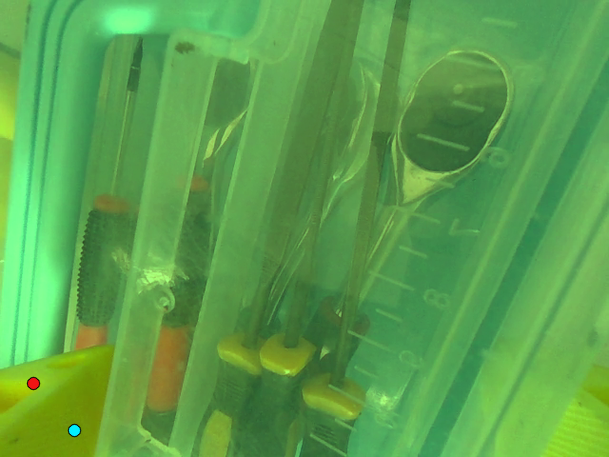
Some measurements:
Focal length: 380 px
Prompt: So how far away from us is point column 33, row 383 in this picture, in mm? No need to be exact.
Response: 71 mm

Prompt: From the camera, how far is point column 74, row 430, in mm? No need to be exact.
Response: 72 mm

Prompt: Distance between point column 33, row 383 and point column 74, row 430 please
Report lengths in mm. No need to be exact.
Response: 12 mm

